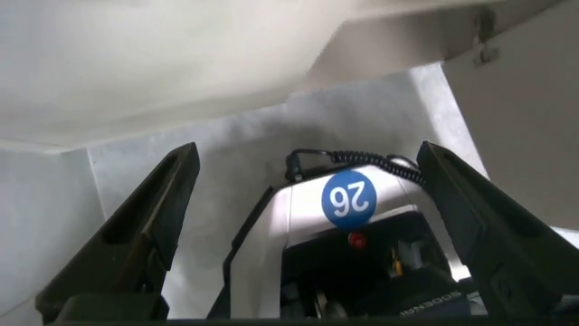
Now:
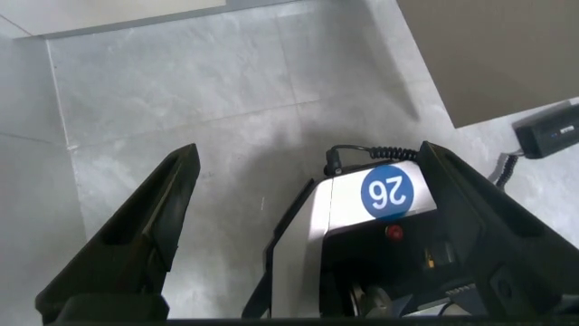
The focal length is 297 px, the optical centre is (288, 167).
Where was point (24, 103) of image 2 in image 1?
[62, 235]
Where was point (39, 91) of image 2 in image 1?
[72, 212]
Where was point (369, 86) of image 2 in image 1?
hidden
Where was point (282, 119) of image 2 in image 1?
hidden
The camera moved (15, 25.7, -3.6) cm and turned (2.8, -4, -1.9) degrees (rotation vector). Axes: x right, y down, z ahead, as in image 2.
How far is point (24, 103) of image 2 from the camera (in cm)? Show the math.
Same point in image 1: (62, 235)
Lens distortion: small
Corrected for the turn = (62, 235) rotated by (-2.8, 4, 1.9) degrees = (89, 240)
Parallax in y = 240 - 103 = 137 px
Pixels from centre = 240 - 167 = 73 px
Depth = (focal length * move down - pixels from centre * move ahead) / parallax = (297 * 25.7 - 73 * (-3.6)) / 137 = (7632.9 - (-262.8)) / 137 = 7895.7 / 137 = 57.6 cm
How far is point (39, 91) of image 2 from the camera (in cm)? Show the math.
Same point in image 1: (72, 212)
Lens distortion: small
Corrected for the turn = (72, 212) rotated by (-2.8, 4, 1.9) degrees = (99, 218)
Parallax in y = 218 - 91 = 127 px
Pixels from centre = 218 - 167 = 51 px
Depth = (focal length * move down - pixels from centre * move ahead) / parallax = (297 * 25.7 - 51 * (-3.6)) / 127 = (7632.9 - (-183.6)) / 127 = 7816.5 / 127 = 61.5 cm
